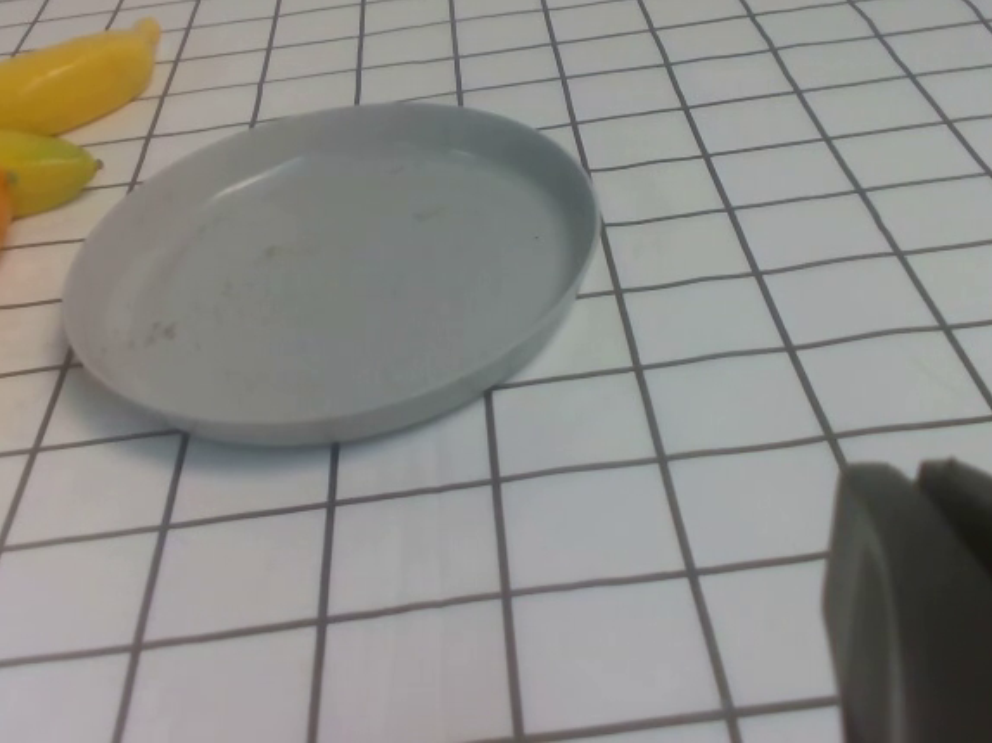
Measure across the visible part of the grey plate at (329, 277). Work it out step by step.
True size: about 18.7 cm
Edge pixels: (64, 321), (597, 232)
Size in pixels = sqrt((597 - 64)^2 + (321 - 232)^2) = 540 px
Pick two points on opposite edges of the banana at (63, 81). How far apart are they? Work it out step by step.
True size: about 3.7 cm
Edge pixels: (53, 46), (76, 126)
Size in pixels = sqrt((76 - 53)^2 + (126 - 46)^2) = 83 px
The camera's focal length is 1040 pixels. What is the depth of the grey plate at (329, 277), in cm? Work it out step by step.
Depth = focal length * true size / size in pixels = 1040 * 18.7 / 540 = 36.0 cm
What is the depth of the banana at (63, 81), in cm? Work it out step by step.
Depth = focal length * true size / size in pixels = 1040 * 3.7 / 83 = 46.4 cm
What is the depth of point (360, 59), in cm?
53.2
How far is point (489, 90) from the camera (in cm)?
49.4
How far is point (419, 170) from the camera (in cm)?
43.9
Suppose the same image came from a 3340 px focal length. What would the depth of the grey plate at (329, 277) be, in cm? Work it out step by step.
Depth = focal length * true size / size in pixels = 3340 * 18.7 / 540 = 115.7 cm
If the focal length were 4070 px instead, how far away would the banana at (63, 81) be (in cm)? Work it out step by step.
Depth = focal length * true size / size in pixels = 4070 * 3.7 / 83 = 181.4 cm
